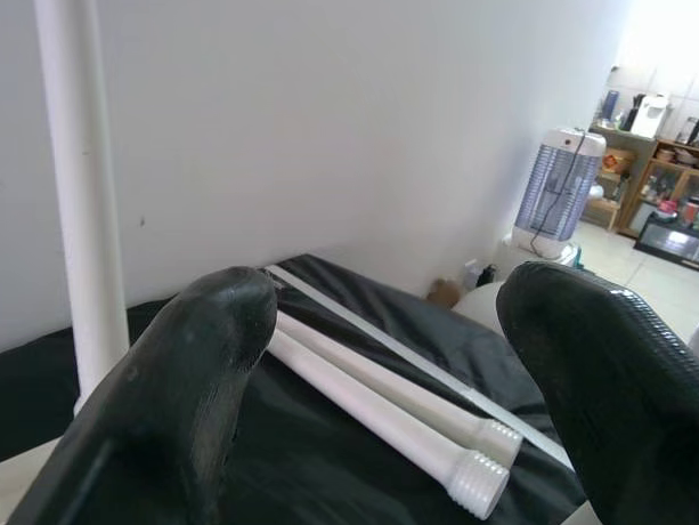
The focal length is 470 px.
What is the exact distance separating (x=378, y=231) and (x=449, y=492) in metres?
0.556

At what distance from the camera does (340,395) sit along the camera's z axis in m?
0.467

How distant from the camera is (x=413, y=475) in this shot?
421 millimetres

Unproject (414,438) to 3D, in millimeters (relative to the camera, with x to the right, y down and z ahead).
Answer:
(61, 163, 427)

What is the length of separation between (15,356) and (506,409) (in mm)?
533

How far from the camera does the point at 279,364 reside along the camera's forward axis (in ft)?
1.727

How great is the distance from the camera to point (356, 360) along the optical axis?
536mm

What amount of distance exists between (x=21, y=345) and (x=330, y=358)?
32.4 cm

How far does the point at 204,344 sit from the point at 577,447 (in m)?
0.061

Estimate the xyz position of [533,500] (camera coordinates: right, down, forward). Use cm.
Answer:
(17.2, 22.2, 42.7)

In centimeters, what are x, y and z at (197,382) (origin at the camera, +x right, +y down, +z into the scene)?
(-2.1, 1.7, 6.4)

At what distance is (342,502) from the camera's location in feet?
1.266

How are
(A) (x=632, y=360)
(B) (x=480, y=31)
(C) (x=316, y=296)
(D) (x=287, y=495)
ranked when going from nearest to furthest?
(A) (x=632, y=360), (D) (x=287, y=495), (C) (x=316, y=296), (B) (x=480, y=31)

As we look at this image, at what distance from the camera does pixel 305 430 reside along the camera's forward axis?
17.59 inches

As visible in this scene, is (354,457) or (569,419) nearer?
(569,419)

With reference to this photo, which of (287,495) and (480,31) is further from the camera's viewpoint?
(480,31)

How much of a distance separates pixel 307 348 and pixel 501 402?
23.6cm

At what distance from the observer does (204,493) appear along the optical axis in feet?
0.218

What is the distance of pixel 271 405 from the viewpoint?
0.469 meters

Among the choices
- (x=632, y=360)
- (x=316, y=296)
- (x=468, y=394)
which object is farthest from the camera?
(x=316, y=296)

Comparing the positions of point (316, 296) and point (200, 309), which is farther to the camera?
point (316, 296)

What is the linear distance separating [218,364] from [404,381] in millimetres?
463

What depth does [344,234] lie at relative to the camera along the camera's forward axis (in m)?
0.824
